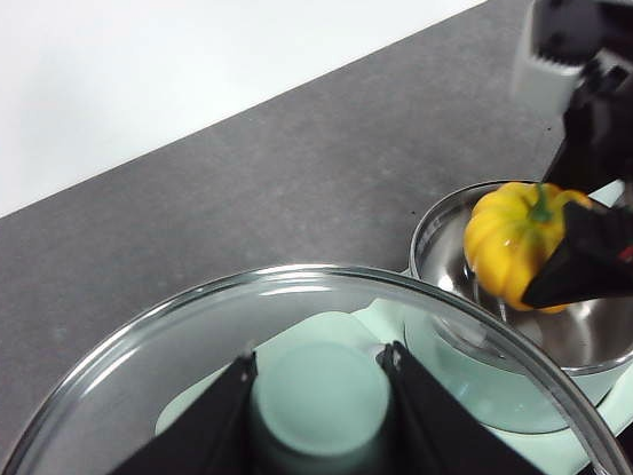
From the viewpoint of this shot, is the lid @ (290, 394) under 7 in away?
yes
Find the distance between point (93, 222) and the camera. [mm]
Maybe 589 mm.
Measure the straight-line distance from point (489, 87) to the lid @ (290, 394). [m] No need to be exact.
Looks like 0.71 m.
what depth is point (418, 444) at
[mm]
Approximately 97 mm.
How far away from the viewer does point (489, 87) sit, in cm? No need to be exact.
Point (489, 87) sits about 71 cm away.
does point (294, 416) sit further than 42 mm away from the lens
yes
